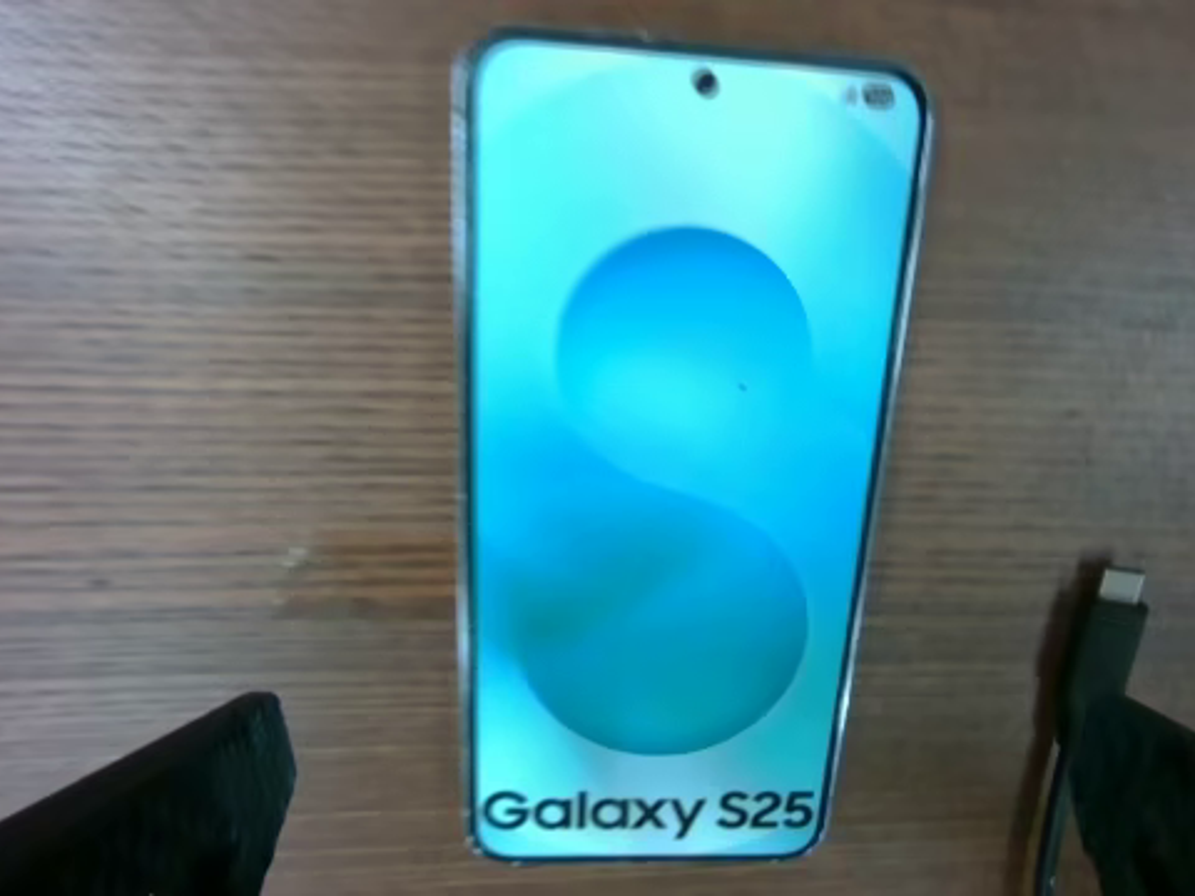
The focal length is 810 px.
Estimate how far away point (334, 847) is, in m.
0.158
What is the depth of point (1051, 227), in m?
0.140
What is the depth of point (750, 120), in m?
0.121
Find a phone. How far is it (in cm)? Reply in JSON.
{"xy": [690, 177], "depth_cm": 12.2}
